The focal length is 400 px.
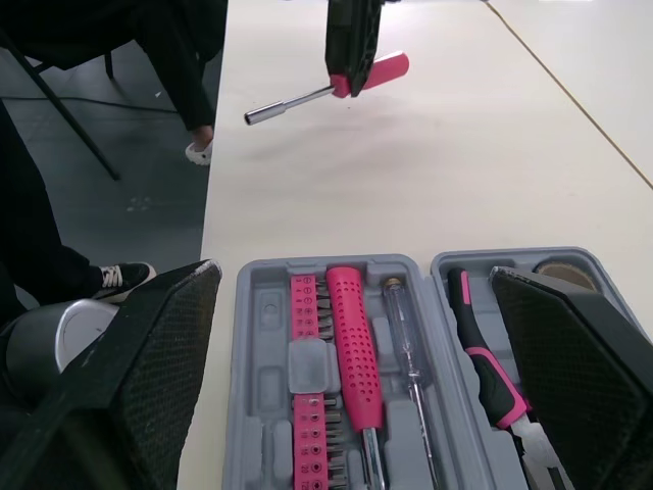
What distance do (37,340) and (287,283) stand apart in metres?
0.197

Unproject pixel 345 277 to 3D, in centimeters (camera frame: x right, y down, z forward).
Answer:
(1.2, 1.9, 25.7)

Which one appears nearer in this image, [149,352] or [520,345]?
[149,352]

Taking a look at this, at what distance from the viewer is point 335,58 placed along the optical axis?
32.6 centimetres

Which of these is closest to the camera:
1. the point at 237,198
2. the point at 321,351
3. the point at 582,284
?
the point at 321,351

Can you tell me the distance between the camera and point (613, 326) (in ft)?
0.212

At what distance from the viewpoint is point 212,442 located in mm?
207

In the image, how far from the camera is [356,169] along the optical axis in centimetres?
34.3

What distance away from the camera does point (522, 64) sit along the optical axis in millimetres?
484

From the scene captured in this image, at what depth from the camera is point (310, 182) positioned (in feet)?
1.094

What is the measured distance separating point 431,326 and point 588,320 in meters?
0.173

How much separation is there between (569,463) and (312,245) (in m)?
0.230

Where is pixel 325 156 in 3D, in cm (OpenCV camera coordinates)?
(-0.1, -8.0, 35.4)

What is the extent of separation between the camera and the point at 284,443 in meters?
0.197

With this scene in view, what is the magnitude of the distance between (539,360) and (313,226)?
23.2cm

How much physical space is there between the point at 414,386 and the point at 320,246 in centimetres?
11.8

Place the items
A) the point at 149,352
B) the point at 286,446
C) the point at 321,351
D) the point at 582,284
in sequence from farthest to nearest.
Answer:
the point at 582,284 → the point at 321,351 → the point at 286,446 → the point at 149,352

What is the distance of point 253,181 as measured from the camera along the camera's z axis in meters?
0.334

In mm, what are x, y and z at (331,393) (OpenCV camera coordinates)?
(2, 79, 214)

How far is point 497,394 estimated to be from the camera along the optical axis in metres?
0.212

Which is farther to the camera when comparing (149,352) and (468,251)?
(468,251)

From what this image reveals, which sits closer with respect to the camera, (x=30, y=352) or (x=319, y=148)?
(x=30, y=352)

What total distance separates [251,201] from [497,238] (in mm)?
193
